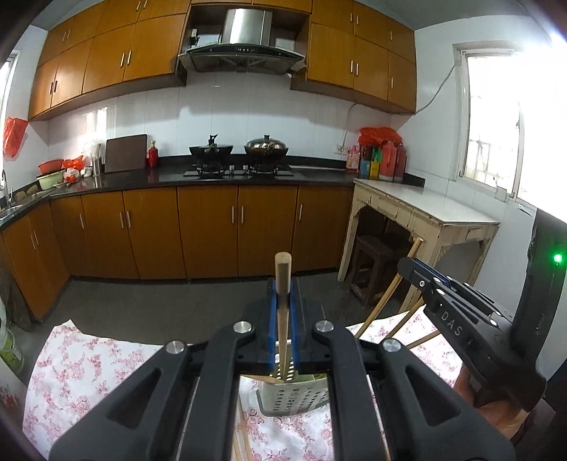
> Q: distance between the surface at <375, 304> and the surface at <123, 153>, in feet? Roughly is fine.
8 feet
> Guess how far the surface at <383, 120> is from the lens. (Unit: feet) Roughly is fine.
6 feet
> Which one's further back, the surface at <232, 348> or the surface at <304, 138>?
the surface at <304, 138>
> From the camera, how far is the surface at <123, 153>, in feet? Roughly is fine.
5 feet
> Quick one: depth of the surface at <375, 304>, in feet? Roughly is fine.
4 feet
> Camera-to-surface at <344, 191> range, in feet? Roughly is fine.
5 feet
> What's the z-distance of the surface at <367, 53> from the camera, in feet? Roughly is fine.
4 feet
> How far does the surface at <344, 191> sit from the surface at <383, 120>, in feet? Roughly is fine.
4 feet
